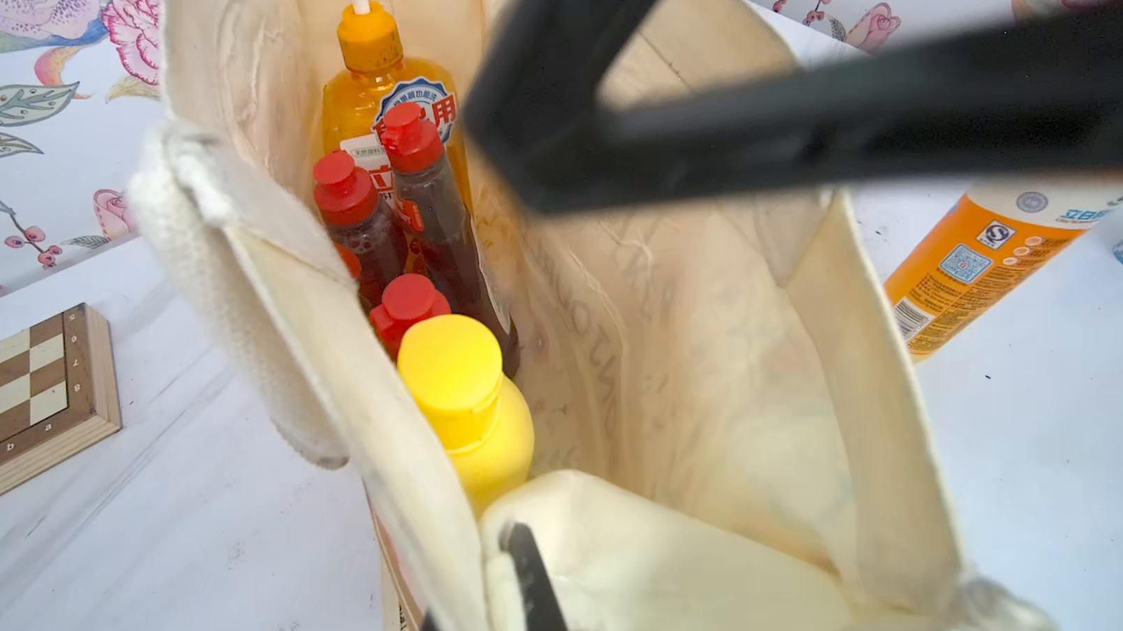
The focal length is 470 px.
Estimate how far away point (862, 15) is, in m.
0.641
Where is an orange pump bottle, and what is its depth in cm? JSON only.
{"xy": [383, 80], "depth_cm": 27.2}
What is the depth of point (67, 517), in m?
0.345
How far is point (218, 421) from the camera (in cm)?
38.1
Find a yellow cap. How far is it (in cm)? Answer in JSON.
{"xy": [448, 349], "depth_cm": 12.1}
